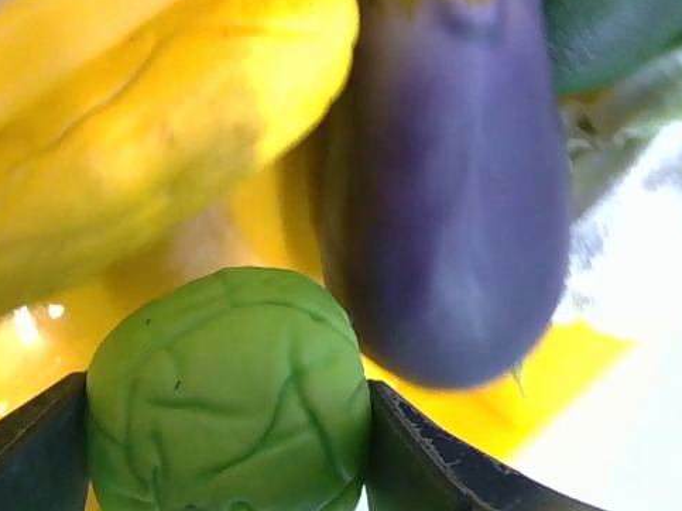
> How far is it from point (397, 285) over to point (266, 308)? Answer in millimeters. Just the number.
59
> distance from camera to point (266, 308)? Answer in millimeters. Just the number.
118
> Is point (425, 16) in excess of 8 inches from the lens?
no
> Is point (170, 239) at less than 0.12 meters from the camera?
no
